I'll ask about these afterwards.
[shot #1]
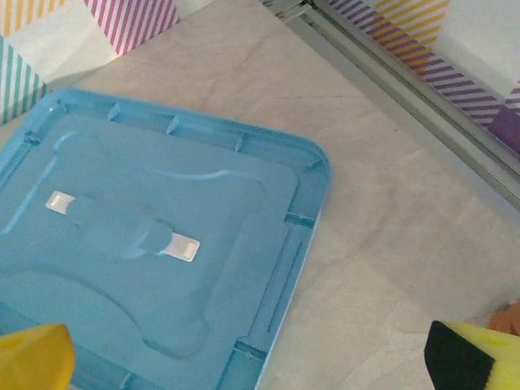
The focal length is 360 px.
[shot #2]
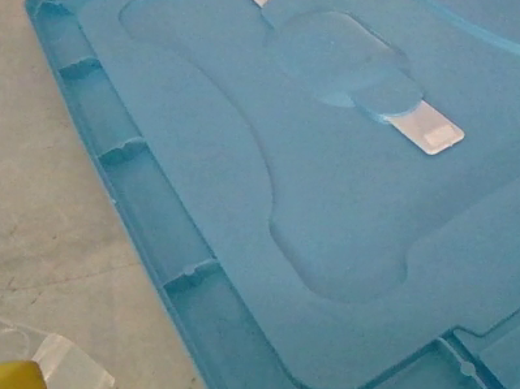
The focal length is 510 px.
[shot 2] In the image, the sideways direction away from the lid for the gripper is left.
